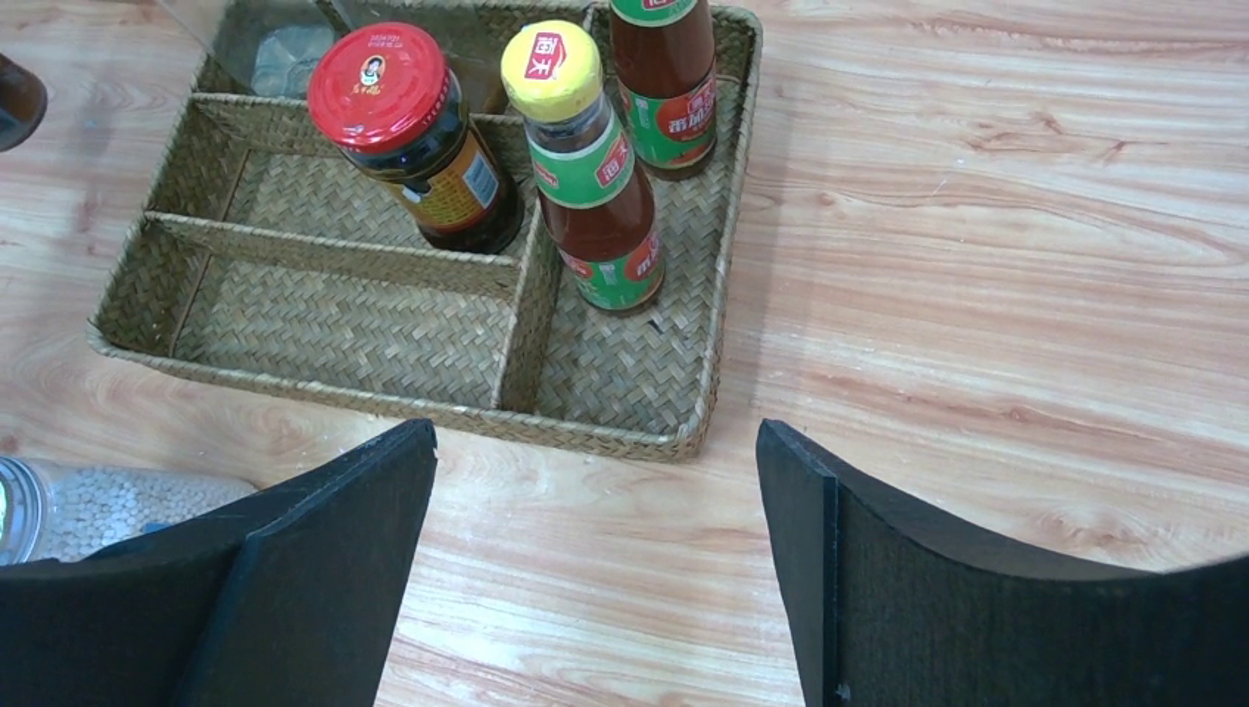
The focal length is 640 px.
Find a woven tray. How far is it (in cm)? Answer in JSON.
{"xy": [283, 295], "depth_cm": 41.6}
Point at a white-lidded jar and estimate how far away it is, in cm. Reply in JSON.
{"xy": [75, 508], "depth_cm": 26.7}
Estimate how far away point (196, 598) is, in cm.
6.6
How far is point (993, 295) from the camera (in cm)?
35.3
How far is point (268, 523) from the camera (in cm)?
8.4
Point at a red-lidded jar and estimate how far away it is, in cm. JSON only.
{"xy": [388, 106], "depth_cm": 27.6}
